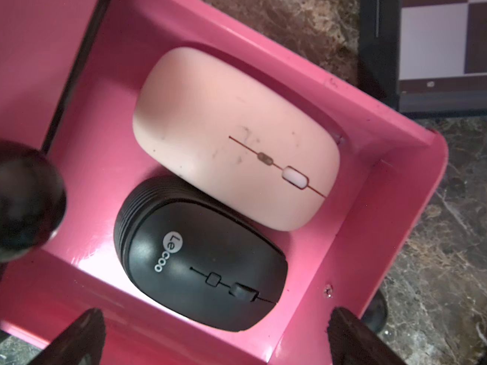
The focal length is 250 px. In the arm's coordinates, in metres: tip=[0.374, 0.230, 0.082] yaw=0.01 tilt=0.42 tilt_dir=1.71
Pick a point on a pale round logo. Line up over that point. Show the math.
Pale round logo: at (173, 239)
Spot straight below the gripper: (219, 278)
Gap right in the picture ≈ -0.023 m
Gap up in the picture ≈ 0.019 m
Picture right, in the arm's axes = (cos(yaw), sin(yaw)) = (cos(0.01), sin(0.01)) = (1.000, 0.010)
Picture up, in the arm's axes = (-sin(yaw), cos(yaw)) = (-0.010, 1.000)
Move = gap right · picture right + gap up · picture up = -0.023 · (1.000, 0.010) + 0.019 · (-0.010, 1.000) = (-0.023, 0.019) m
New position = tip + move = (0.374, 0.230) + (-0.023, 0.019) = (0.351, 0.249) m
Length of the move = √((-0.023)² + 0.019²) = 0.030 m
Lined up before moving (within 0.02 m)? 0.030 ≥ 0.02, so no
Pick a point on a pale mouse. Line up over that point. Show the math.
Pale mouse: at (213, 124)
Spot straight below the gripper: (219, 278)
Gap right in the picture ≈ -0.003 m
Gap up in the picture ≈ 0.072 m
Picture right, in the arm's axes = (cos(yaw), sin(yaw)) = (cos(0.01), sin(0.01)) = (1.000, 0.010)
Picture up, in the arm's axes = (-sin(yaw), cos(yaw)) = (-0.010, 1.000)
Move = gap right · picture right + gap up · picture up = -0.003 · (1.000, 0.010) + 0.072 · (-0.010, 1.000) = (-0.004, 0.072) m
New position = tip + move = (0.374, 0.230) + (-0.004, 0.072) = (0.370, 0.302) m
Length of the move = √((-0.004)² + 0.072²) = 0.072 m
Lined up before moving (within 0.02 m)? 0.072 ≥ 0.02, so no
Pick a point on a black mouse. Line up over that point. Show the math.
Black mouse: at (196, 258)
Spot straight below the gripper: (219, 278)
Gap right in the picture ≈ -0.012 m
Gap up in the picture ≈ 0.010 m
Picture right, in the arm's axes = (cos(yaw), sin(yaw)) = (cos(0.01), sin(0.01)) = (1.000, 0.010)
Picture up, in the arm's axes = (-sin(yaw), cos(yaw)) = (-0.010, 1.000)
Move = gap right · picture right + gap up · picture up = -0.012 · (1.000, 0.010) + 0.010 · (-0.010, 1.000) = (-0.012, 0.010) m
New position = tip + move = (0.374, 0.230) + (-0.012, 0.010) = (0.362, 0.240) m
Length of the move = √((-0.012)² + 0.010²) = 0.016 m
Lined up before moving (within 0.02 m)? 0.016 < 0.02, so yes
